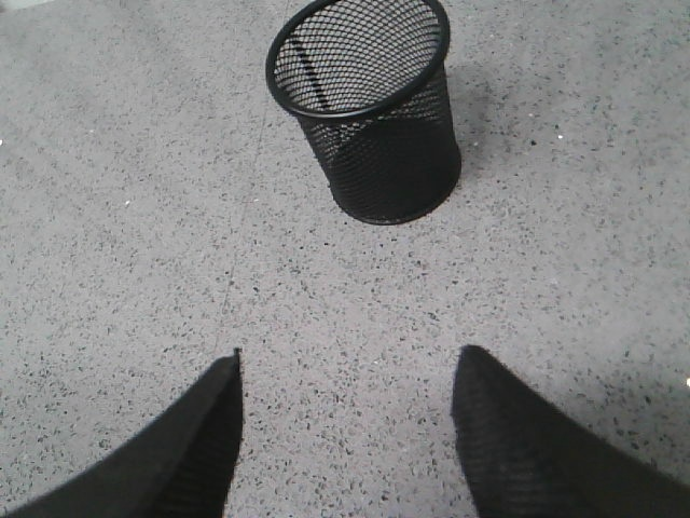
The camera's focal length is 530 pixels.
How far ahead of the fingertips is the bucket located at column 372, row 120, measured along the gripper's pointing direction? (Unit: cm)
14.2
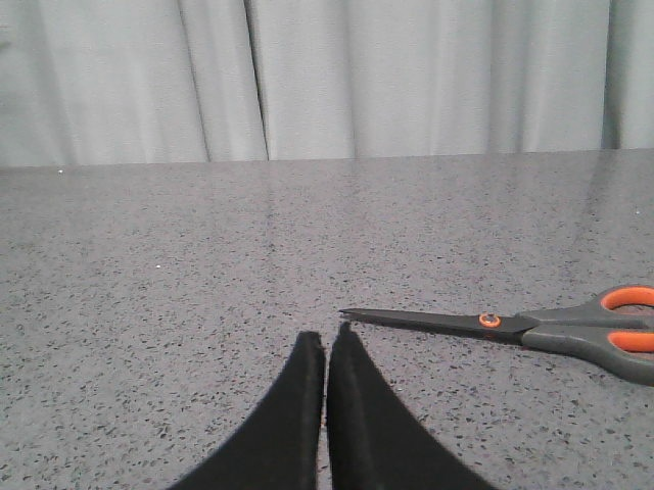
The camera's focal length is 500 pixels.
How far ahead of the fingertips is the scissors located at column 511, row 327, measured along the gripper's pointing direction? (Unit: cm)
13.2
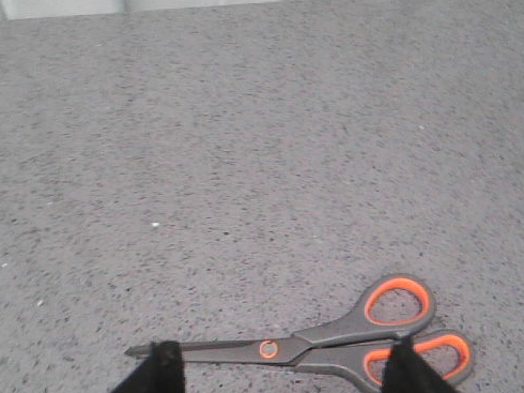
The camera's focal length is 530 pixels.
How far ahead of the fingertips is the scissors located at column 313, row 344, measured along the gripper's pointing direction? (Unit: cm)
17.0
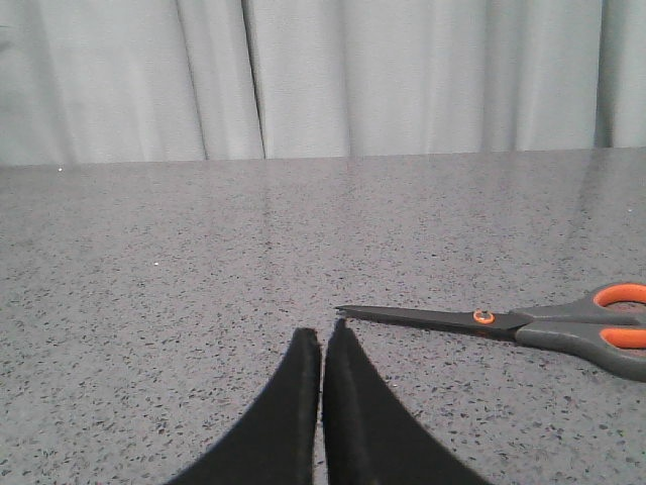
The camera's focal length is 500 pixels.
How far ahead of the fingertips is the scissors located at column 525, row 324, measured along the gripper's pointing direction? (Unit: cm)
13.2
